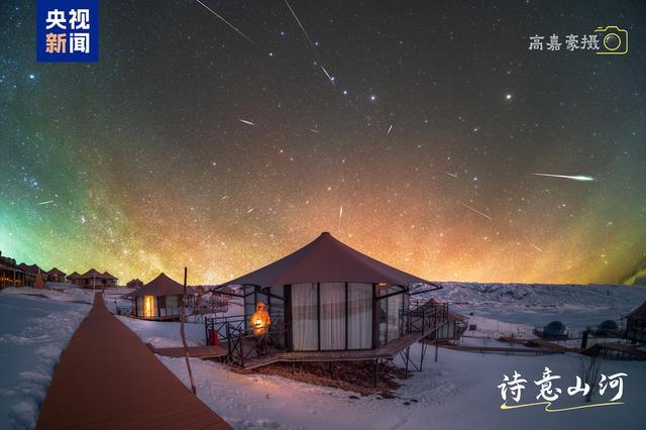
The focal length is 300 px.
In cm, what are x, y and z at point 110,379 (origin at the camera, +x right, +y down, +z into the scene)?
(-540, 417, 774)

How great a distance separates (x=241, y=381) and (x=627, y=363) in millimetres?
29621

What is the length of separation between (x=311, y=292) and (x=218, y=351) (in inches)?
180

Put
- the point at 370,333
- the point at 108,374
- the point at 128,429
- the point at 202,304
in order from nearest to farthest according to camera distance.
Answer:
the point at 128,429, the point at 108,374, the point at 370,333, the point at 202,304

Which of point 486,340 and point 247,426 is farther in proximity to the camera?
point 486,340

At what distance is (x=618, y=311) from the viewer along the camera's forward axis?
61438mm

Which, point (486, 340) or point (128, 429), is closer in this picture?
point (128, 429)

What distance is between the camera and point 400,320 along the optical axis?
1677 centimetres

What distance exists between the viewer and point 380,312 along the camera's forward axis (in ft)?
48.6

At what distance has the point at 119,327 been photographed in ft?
55.6

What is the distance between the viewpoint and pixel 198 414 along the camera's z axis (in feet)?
18.5

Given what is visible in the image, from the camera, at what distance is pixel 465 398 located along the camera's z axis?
1373cm

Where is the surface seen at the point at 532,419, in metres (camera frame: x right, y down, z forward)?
(8.44, 8.24, 12.27)

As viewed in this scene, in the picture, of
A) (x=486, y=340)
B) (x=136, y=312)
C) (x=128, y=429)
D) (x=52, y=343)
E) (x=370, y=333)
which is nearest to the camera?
(x=128, y=429)

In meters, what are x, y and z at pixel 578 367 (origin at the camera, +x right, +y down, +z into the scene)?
(18.42, 11.01, 21.92)

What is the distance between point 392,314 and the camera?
15898mm

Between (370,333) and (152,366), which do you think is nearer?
(152,366)

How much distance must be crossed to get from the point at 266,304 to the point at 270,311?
45 centimetres

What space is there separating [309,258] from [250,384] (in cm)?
599

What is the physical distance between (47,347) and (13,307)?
42.9 feet

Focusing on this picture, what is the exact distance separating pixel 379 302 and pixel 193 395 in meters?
9.78

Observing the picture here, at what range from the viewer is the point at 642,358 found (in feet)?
80.0

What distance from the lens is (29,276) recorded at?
176 feet
